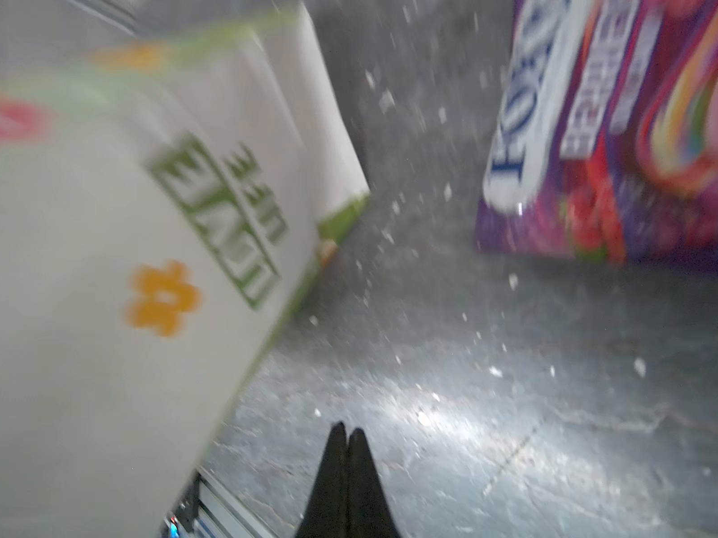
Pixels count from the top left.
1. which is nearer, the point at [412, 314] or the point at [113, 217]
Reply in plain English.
The point at [113, 217] is nearer.
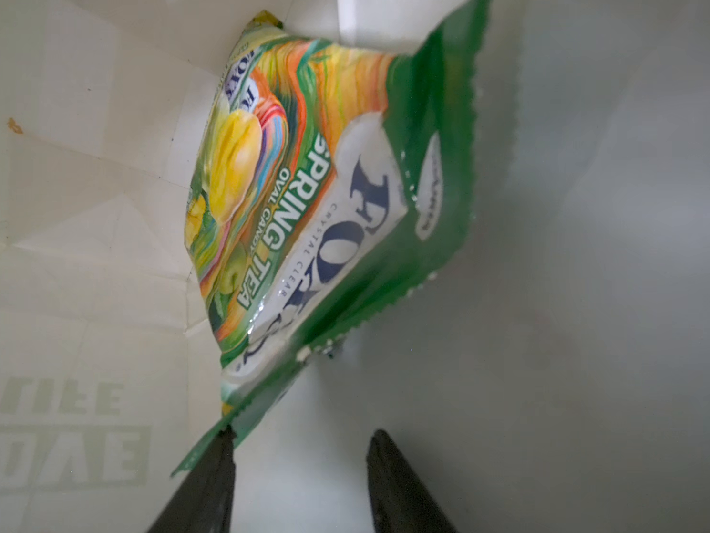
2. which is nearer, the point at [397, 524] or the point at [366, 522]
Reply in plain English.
The point at [397, 524] is nearer.
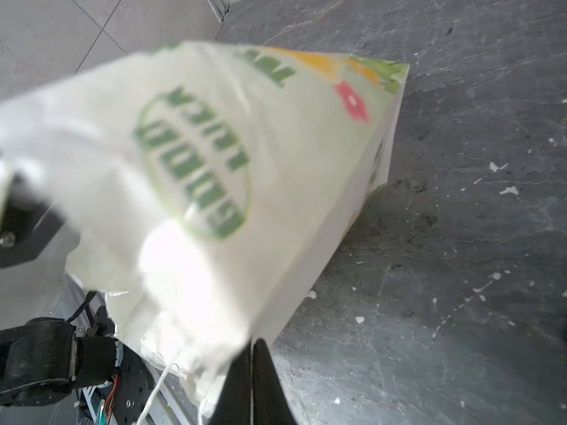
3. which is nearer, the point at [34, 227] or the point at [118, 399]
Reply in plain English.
The point at [34, 227] is nearer.
